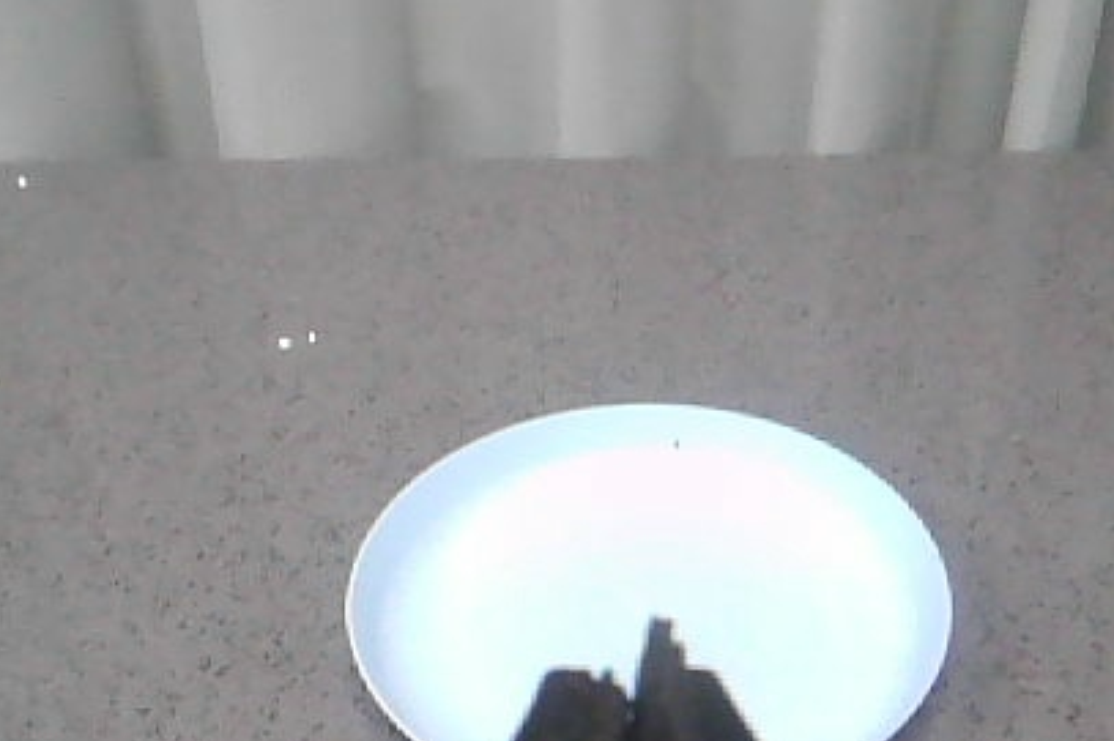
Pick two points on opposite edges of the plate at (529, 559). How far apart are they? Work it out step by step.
Physical size ≈ 18.4 cm
Opposite edges: (349, 587), (951, 606)
Size in the image = √((951 - 349)² + (606 - 587)²) = 602 px
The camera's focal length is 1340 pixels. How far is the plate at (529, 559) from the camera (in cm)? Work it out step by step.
Distance = focal length × physical size / size in the image = 1340 × 18.4 / 602 = 41.0 cm
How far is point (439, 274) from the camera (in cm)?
60.6
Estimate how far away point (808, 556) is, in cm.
45.0
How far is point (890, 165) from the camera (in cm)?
69.6
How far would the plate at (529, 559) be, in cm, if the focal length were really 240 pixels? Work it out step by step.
Distance = focal length × physical size / size in the image = 240 × 18.4 / 602 = 7.3 cm
